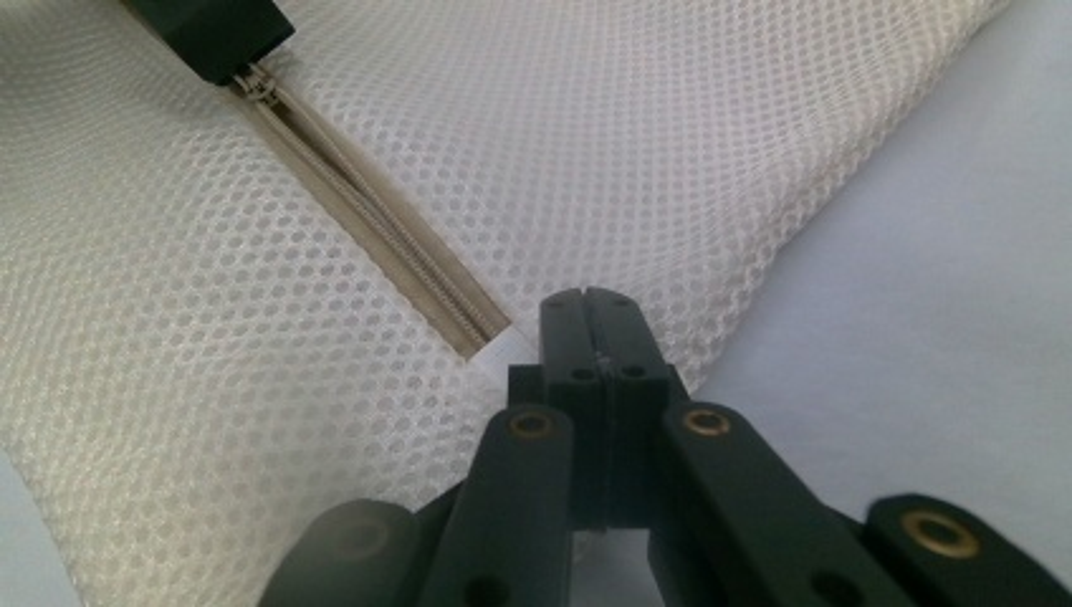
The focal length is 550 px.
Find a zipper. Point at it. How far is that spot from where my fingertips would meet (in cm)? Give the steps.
Where the fingertips would meet: pixel (578, 335), depth ≈ 11.2 cm
Zipper: pixel (377, 218), depth ≈ 10.8 cm
Ahead = object depth − fingertip depth = 10.8 − 11.2 = -0.4 cm
Right of the fingertips ≈ -4.0 cm
Down from the fingertips ≈ -2.3 cm
Straight-line distance = √(ahead² + right² + down²) = √((-0.4)² + (-4.0)² + (-2.3)²) = 4.6 cm
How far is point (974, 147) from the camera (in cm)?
14.9
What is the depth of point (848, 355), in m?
0.121
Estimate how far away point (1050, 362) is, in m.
0.117
